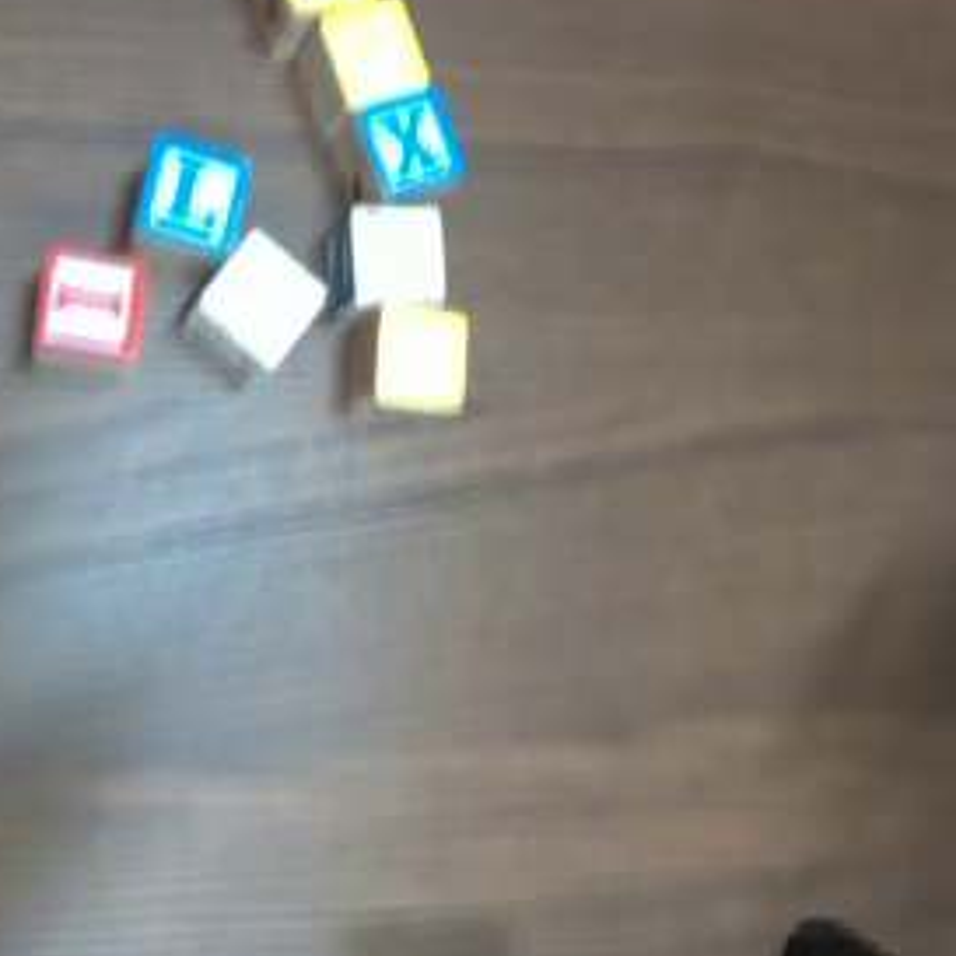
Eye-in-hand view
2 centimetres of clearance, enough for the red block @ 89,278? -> nope
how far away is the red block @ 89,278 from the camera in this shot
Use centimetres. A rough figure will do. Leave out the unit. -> 33
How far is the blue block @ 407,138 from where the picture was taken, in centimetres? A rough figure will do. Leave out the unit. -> 36
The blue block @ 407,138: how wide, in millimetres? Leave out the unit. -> 30
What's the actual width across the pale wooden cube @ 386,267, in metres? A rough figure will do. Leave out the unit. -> 0.03
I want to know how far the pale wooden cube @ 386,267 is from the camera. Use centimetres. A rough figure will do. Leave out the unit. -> 36
